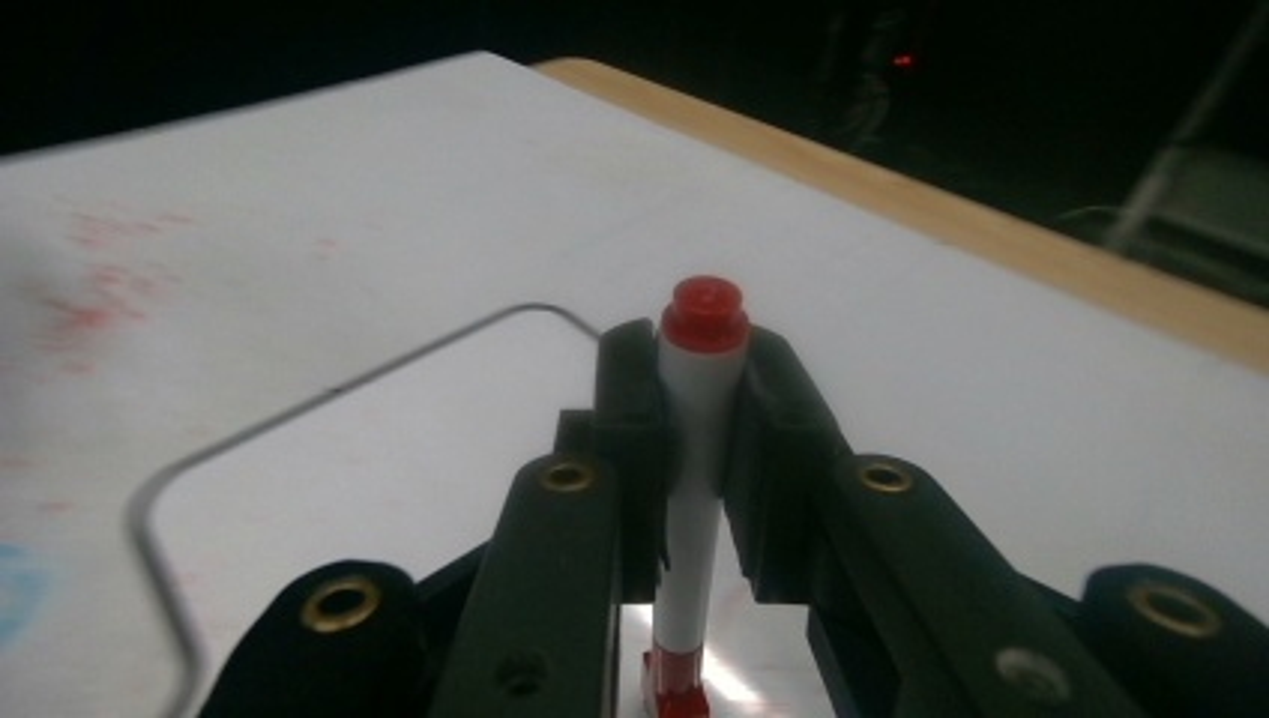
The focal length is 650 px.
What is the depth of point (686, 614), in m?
0.117
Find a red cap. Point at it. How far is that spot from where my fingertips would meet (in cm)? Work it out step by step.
Where the fingertips would meet: at (684, 396), depth ≈ 11.2 cm
Red cap: at (701, 321), depth ≈ 8.5 cm
Forward = object depth − fingertip depth = 8.5 − 11.2 = -2.7 cm
Right of the fingertips ≈ 0.0 cm
Down from the fingertips ≈ -1.1 cm
Total distance = √(forward² + right² + down²) = √((-2.7)² + 0.0² + (-1.1)²) = 2.9 cm
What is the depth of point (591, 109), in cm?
44.9
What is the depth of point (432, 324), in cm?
26.6
